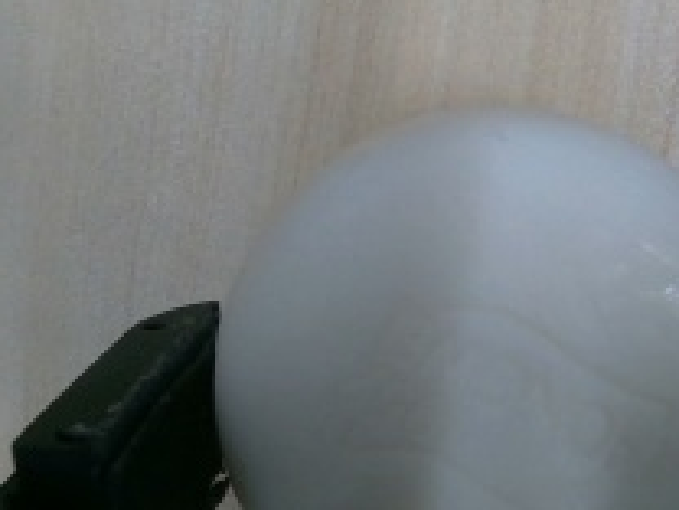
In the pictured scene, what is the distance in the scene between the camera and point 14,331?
120 mm

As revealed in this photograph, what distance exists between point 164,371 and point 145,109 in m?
0.050

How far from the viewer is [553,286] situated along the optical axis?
0.064 m

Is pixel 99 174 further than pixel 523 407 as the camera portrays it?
Yes

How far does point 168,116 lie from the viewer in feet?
0.369

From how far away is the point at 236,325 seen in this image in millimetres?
75

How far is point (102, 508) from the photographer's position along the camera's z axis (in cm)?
6.7

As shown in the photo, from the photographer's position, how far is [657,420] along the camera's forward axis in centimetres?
6.4

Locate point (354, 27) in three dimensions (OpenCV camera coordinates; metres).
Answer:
(0.002, -0.033, 0.107)

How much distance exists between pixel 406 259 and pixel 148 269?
0.199 ft

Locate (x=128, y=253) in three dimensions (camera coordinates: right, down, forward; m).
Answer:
(-0.033, 0.000, 0.116)

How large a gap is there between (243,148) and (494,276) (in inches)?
2.26

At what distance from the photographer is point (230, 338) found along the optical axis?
0.249ft

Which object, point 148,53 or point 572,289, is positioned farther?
point 148,53

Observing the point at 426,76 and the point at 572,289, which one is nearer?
the point at 572,289

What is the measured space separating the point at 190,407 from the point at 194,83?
2.06 inches

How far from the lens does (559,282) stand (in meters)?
0.064

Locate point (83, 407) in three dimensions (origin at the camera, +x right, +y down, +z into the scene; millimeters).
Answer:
(-25, 15, 72)

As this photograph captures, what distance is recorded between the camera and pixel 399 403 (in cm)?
6.7

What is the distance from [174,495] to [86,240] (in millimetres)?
53
